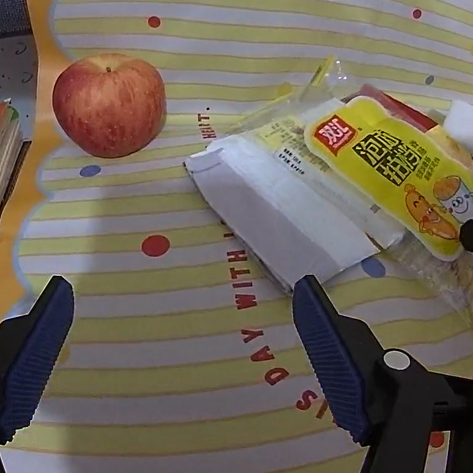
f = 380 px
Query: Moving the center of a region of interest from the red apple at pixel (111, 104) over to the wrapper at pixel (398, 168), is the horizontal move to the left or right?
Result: Right.
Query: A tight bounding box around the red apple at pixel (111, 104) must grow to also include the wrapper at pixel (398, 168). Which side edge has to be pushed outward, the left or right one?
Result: Right.
